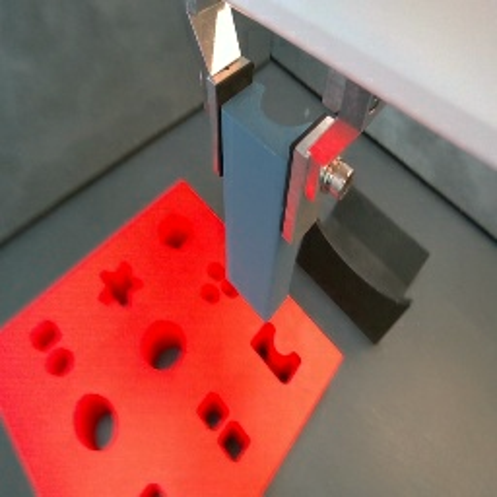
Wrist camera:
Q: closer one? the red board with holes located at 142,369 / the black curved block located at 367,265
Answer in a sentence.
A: Comparing the red board with holes located at 142,369 and the black curved block located at 367,265, the smaller distance from the camera belongs to the red board with holes.
